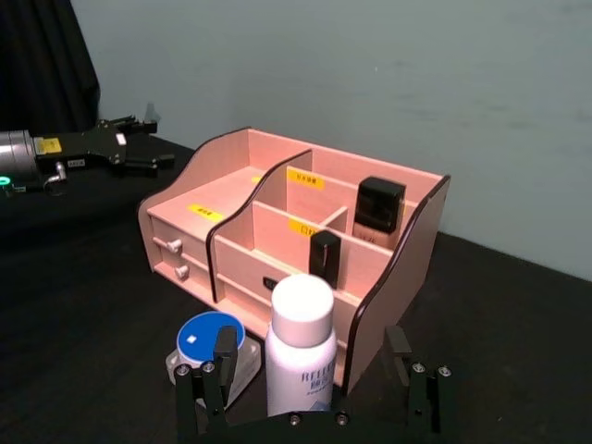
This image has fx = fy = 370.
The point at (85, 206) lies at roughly 58.6 cm from the camera.
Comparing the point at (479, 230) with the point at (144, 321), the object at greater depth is the point at (479, 230).
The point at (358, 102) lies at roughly 54.9 cm from the camera.
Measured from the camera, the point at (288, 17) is 56.1 cm away.
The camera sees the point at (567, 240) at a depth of 45.7 cm.
